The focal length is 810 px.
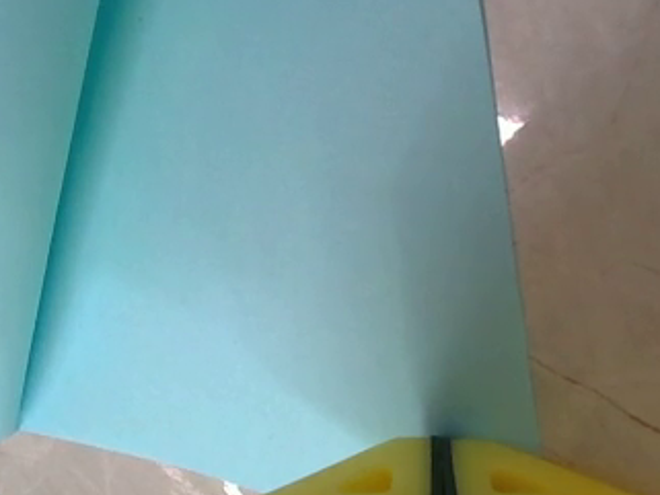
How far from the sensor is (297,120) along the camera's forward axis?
0.078 m

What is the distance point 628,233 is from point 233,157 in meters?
0.042

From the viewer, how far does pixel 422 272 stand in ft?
0.263

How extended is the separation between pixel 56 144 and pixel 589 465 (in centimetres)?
6.6

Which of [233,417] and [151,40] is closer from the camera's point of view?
[151,40]

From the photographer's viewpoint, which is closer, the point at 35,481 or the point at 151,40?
the point at 151,40

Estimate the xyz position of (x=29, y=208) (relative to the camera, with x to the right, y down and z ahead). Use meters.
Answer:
(-0.034, -0.005, 0.097)

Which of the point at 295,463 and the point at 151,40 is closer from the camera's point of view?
the point at 151,40

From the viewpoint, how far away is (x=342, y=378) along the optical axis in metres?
0.096

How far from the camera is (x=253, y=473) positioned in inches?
4.73

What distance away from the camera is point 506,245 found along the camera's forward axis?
0.238 feet

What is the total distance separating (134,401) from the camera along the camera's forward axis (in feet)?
0.419

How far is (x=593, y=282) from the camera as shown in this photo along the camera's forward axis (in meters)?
0.069

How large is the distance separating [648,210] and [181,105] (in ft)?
0.160

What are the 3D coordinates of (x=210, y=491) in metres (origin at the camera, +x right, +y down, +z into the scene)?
(-0.018, 0.037, 0.131)

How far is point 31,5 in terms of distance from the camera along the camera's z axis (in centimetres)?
7.4

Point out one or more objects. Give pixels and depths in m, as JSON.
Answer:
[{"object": "paper", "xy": [278, 91], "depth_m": 0.078}]
